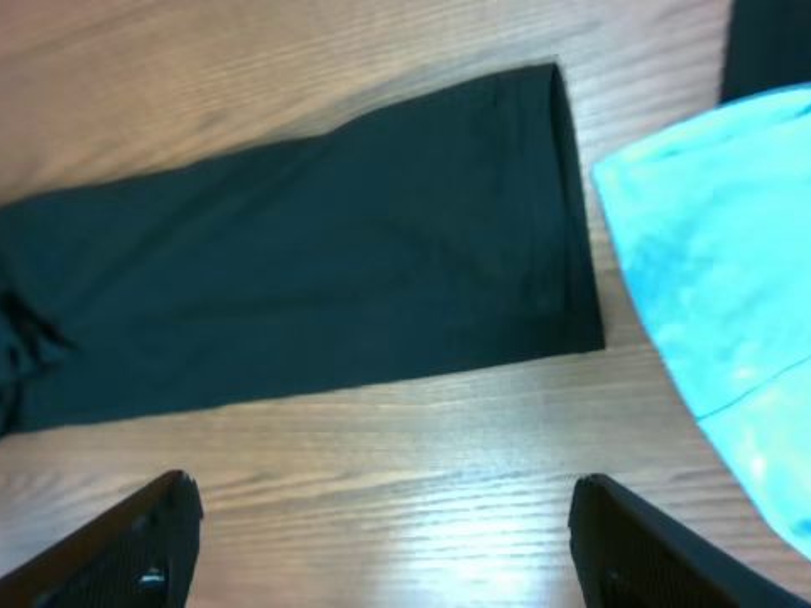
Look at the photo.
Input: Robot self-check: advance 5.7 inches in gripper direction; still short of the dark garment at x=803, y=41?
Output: Yes
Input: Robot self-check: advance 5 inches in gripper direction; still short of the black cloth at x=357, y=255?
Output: Yes
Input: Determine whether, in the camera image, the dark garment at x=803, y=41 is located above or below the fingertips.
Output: Above
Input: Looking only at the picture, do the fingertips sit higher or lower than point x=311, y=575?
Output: Higher
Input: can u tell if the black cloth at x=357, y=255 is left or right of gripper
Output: Left
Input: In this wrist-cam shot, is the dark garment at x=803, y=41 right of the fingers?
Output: Yes
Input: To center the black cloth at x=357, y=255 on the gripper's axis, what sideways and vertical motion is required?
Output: Left: 0.8 inches and down: 2.4 inches
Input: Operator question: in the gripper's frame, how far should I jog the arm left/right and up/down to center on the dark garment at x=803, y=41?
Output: Right: 8.8 inches and up: 3.0 inches
